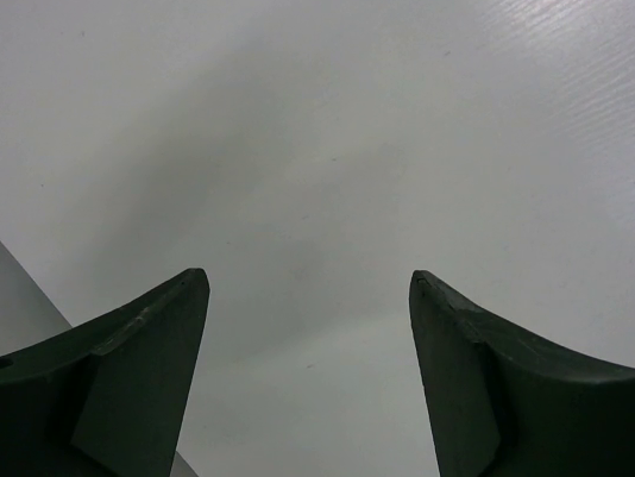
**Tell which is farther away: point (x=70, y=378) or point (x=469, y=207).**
Point (x=469, y=207).

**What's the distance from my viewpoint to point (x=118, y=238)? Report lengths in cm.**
27.1 centimetres.

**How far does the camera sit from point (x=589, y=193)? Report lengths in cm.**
21.3 centimetres.

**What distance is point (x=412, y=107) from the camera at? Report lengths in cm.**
21.3 centimetres.

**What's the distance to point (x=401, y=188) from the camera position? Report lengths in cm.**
22.8 centimetres.

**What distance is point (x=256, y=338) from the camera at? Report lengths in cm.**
27.9 centimetres.

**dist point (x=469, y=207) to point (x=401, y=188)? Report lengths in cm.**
3.4 centimetres.

